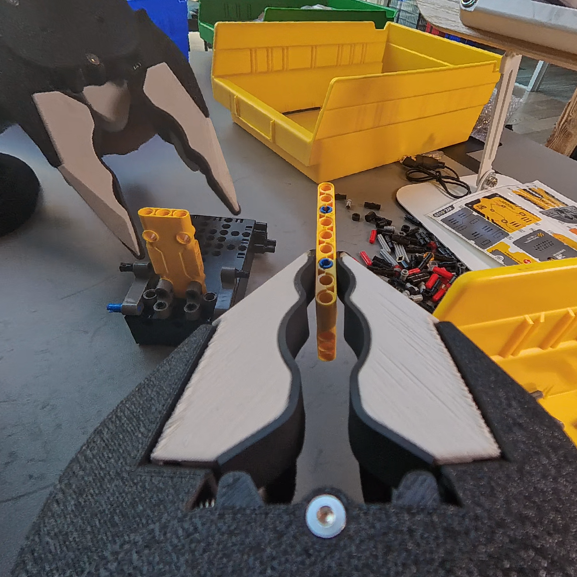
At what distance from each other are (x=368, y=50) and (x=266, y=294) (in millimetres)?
559

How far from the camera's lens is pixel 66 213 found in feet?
1.03

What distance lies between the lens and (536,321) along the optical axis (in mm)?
139

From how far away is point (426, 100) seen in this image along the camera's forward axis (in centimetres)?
35.9

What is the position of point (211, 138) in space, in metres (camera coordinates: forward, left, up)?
(0.245, 0.049, 0.100)

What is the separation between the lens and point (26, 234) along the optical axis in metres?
0.29

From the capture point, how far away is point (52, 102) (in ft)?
0.71

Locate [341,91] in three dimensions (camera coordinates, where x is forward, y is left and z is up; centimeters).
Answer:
(29.4, -4.8, 16.6)

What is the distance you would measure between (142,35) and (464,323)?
0.841ft

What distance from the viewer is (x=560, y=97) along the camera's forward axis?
119.77 inches

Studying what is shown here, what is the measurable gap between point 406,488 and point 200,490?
0.112 ft

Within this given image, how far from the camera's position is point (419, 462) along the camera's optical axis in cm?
6.1

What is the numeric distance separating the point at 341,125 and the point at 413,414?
310 mm

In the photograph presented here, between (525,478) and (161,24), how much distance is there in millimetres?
648

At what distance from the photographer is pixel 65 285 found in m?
0.26

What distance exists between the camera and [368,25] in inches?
19.54

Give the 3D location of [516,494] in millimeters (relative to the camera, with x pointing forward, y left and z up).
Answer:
(54, -38, -34)
